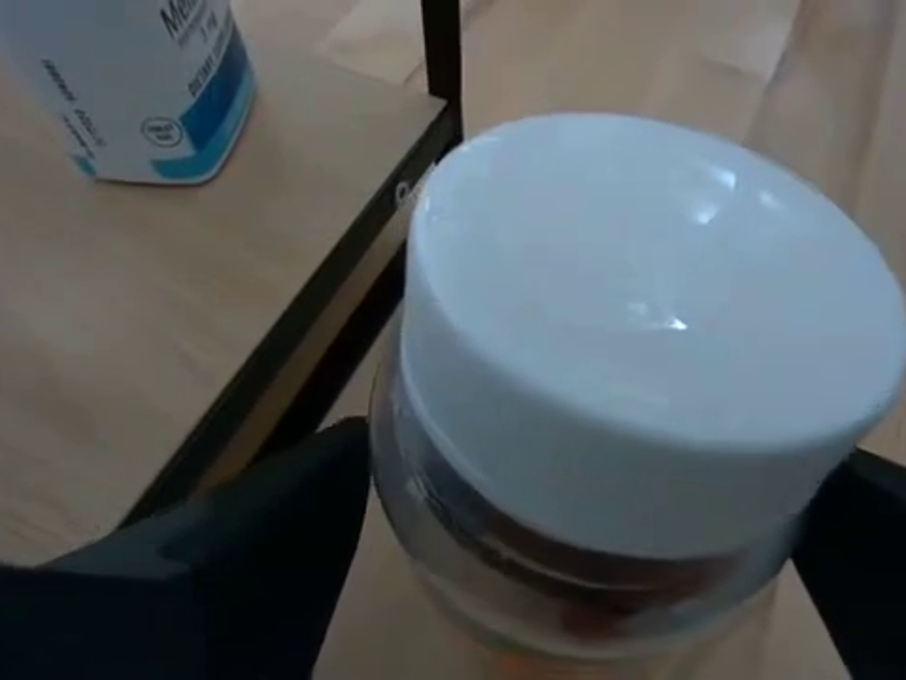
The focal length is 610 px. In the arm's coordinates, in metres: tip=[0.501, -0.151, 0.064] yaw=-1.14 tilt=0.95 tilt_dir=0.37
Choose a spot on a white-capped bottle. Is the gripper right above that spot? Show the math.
White-capped bottle: pixel (640, 357)
Spot straight below the gripper: (578, 452)
Gap right in the picture: about -0.004 m
Gap up in the picture: about -0.015 m (as if seen from straight overhead; perspective puts the point's pixel above the landing spot)
Picture right, in the arm's axes = (cos(yaw), sin(yaw)) = (cos(-1.14), sin(-1.14)) = (0.418, -0.909)
Picture up, in the arm's axes = (-sin(yaw), cos(yaw)) = (0.909, 0.418)
Move = gap right * picture right + gap up * picture up = -0.004 * (0.418, -0.909) + (-0.015) * (0.909, 0.418) = (-0.015, -0.003) m
New position = tip + move = (0.501, -0.151) + (-0.015, -0.003) = (0.486, -0.154) m
Length of the move = sqrt((-0.015)^2 + (-0.003)^2) = 0.015 m
Lined up (within 0.02 m)? 0.015 < 0.02, so yes
